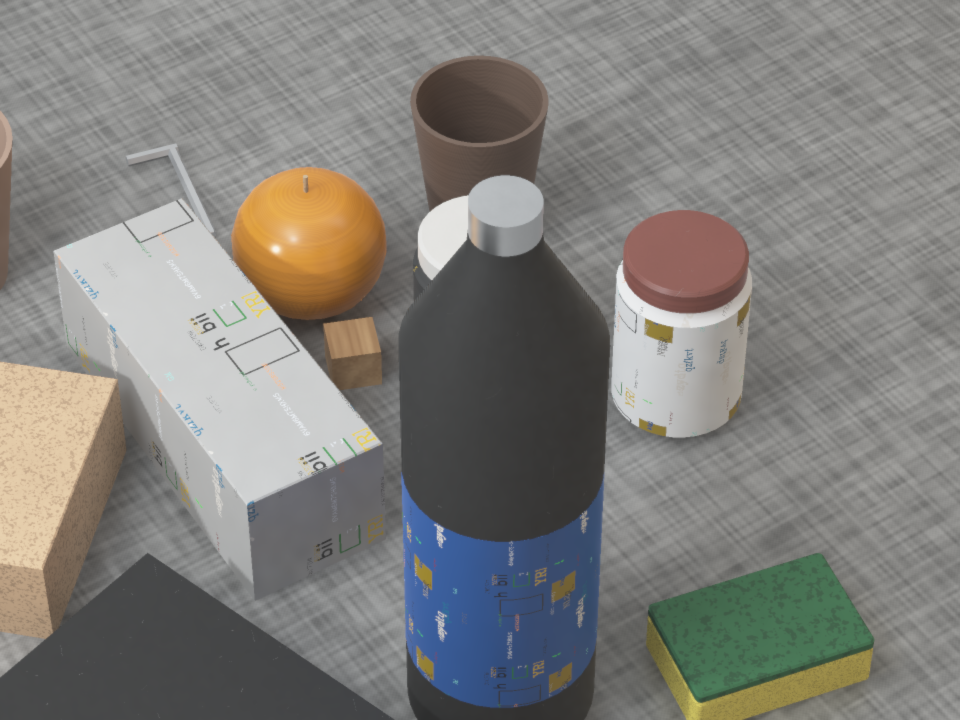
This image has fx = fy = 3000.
(1) Of the bottle at <502, 473> and the cup at <477, 117>, which lies nearer to the camera? Return JSON.
Solution: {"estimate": "bottle"}
(2) Give me the depth of the block at <353, 353>. [feet] Return JSON.
Solution: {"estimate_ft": 5.0}
(3) Give me the range from the camera to the sponge at <759, 641>. [feet] Return JSON.
Solution: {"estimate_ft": 4.6}
(4) From the camera's point of view, is the spot at pixel <142, 685> more than 8.4 feet away? Return JSON.
Solution: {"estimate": false}
(5) What's the depth of the spot at pixel <492, 633> in this frame in feet? Return JSON.
Solution: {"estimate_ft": 4.3}
(6) how far away is the spot at pixel <380, 475> from the camera in this shot
[feet] Return JSON.
Solution: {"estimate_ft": 4.7}
(7) What's the camera's distance to the spot at pixel <892, 385> in feet? Return JSON.
Solution: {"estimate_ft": 5.1}
(8) How far does the camera sit from the spot at pixel <322, 242> in feet? Return JSON.
Solution: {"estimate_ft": 5.0}
